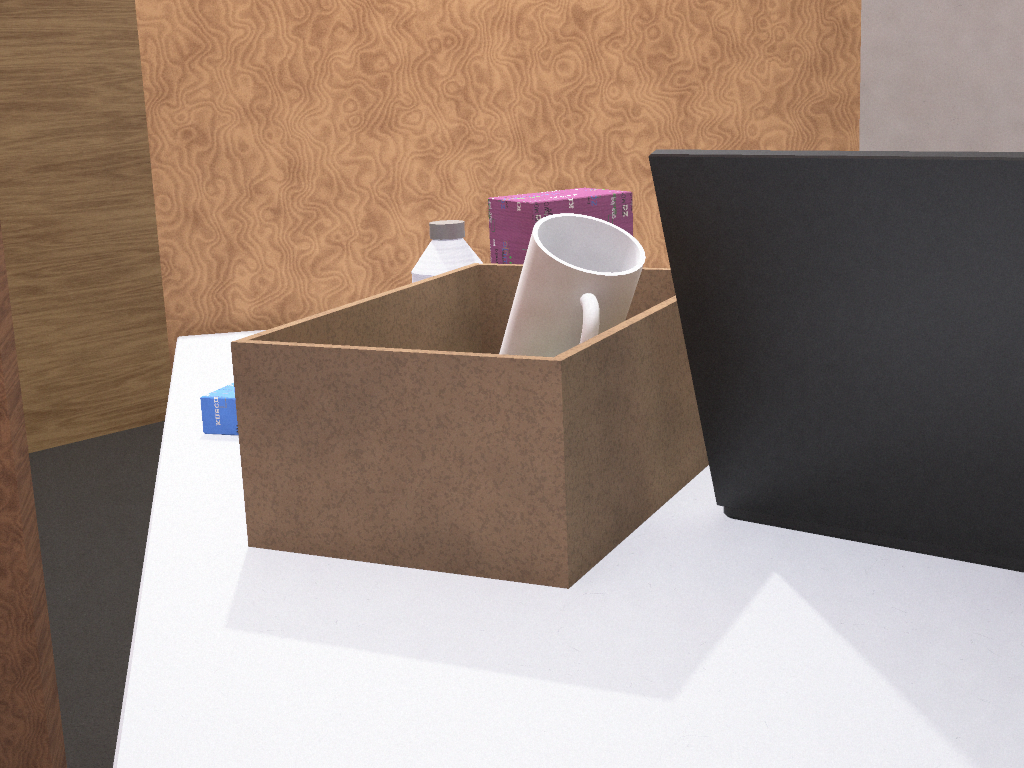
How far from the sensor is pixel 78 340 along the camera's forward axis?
4.62 meters

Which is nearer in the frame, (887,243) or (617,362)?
(887,243)

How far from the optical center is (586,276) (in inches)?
33.91

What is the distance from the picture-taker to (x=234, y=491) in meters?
0.92

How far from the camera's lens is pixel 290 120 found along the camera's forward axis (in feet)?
4.78

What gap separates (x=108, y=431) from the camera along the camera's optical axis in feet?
15.58

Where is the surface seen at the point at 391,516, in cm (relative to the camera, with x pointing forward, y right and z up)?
(76.7, -6.5, -7.2)

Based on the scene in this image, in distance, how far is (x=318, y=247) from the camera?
1489 mm

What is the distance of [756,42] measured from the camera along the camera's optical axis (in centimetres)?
153.6

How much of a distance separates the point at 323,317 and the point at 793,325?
0.29 metres

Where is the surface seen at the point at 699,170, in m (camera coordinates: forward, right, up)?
(0.717, 0.095, 0.108)

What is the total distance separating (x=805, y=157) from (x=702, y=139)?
88.5cm

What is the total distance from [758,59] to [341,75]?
452mm

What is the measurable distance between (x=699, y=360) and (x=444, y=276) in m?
0.27

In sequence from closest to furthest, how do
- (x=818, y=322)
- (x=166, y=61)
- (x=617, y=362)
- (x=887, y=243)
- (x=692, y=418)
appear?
(x=887, y=243), (x=818, y=322), (x=617, y=362), (x=692, y=418), (x=166, y=61)

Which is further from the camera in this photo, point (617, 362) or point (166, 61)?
point (166, 61)

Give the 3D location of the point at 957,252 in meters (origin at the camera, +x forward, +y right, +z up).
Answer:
(0.656, 0.206, 0.061)

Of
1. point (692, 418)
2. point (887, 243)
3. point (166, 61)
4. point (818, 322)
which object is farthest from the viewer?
point (166, 61)

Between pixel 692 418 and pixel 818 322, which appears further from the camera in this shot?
pixel 692 418

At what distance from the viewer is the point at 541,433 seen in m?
0.72

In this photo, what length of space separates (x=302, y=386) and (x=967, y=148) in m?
3.69

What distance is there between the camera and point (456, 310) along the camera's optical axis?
101.5 centimetres

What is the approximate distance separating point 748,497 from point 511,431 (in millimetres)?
166
